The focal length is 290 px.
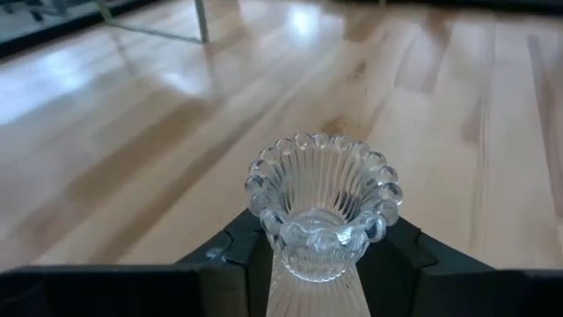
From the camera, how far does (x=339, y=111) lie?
0.886 feet

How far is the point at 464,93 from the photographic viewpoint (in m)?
0.29

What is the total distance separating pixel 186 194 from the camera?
201 mm

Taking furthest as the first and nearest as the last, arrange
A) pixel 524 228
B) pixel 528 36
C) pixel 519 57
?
pixel 528 36, pixel 519 57, pixel 524 228

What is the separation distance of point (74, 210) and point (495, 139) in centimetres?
32.7

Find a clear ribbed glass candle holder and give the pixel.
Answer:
(318,198)

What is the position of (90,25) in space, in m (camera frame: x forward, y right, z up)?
(0.484, -0.332, 0.232)

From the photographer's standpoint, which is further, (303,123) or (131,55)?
(131,55)

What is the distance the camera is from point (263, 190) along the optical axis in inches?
2.97

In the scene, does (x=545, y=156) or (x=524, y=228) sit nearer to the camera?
(x=524, y=228)

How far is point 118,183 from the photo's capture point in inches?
8.29

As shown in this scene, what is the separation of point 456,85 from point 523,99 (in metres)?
0.06

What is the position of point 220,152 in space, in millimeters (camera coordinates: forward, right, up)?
(233, -51, 7)

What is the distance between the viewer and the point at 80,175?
218 mm

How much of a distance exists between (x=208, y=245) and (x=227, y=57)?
342 millimetres

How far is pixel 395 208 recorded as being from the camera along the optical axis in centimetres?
7.2

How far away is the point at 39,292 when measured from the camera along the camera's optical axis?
0.04 m

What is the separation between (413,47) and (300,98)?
0.651ft
